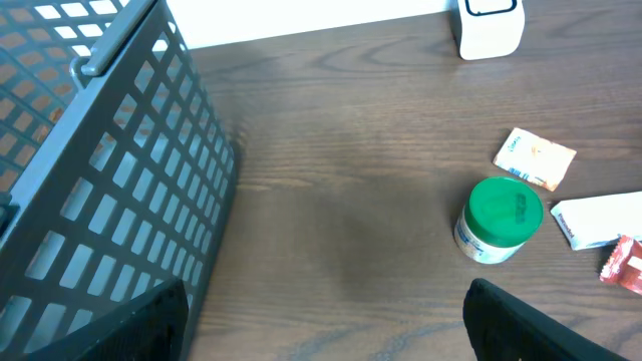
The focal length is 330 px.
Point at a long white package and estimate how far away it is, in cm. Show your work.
Pixel: (596, 219)
Endpoints: (595, 198), (601, 245)
Size in pixels = sqrt((601 - 595)^2 + (245 - 198)^2) = 47 px
Actual size: about 5.3 cm
Distance from the camera = focal length * actual size / size in pixels = 330 * 5.3 / 47 = 37.2 cm
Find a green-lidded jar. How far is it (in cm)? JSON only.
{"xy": [500, 220], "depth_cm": 30.4}
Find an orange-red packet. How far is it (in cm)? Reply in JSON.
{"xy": [623, 267], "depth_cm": 32.4}
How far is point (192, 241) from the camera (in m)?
0.344
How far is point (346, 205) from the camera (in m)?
0.429
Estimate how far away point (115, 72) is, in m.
0.205
